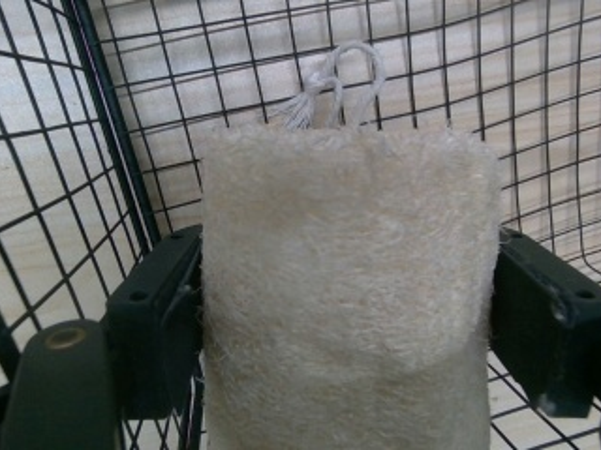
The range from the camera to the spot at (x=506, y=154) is six inches.
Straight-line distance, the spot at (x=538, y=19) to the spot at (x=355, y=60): three inches.
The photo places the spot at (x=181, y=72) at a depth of five inches.
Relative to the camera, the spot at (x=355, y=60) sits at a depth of five inches.
